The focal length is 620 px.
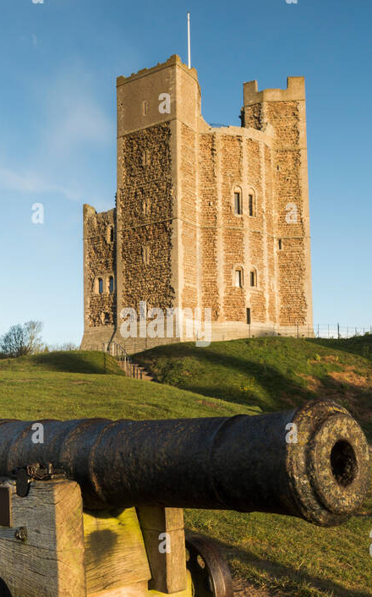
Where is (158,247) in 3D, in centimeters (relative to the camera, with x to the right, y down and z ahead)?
(-164, -295, 3705)

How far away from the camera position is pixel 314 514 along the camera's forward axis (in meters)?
2.25

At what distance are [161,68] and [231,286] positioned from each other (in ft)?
44.3

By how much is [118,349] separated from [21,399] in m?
21.9

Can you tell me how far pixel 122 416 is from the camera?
13.6m

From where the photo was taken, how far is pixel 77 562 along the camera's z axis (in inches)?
128

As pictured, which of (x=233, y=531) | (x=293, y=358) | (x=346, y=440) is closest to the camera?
(x=346, y=440)

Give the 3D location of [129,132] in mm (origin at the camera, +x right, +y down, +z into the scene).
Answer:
(-3512, -10169, 39515)

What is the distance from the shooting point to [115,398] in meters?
16.3

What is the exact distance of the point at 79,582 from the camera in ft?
10.7

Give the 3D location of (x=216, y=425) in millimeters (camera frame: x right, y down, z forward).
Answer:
(133, 566, 2711)

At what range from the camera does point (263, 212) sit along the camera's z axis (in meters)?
41.2

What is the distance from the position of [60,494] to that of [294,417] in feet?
5.03

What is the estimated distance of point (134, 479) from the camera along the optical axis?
304 centimetres

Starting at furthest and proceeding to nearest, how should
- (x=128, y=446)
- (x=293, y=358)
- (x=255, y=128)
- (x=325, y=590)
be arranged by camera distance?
(x=255, y=128), (x=293, y=358), (x=325, y=590), (x=128, y=446)

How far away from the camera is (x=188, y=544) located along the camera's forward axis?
402cm

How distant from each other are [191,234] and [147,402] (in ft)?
74.3

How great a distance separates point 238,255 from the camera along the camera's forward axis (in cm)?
3909

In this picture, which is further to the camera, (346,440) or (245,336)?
(245,336)

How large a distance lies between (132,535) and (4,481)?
2.82 feet

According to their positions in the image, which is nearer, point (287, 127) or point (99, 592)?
point (99, 592)

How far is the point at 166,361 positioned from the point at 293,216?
18.1m
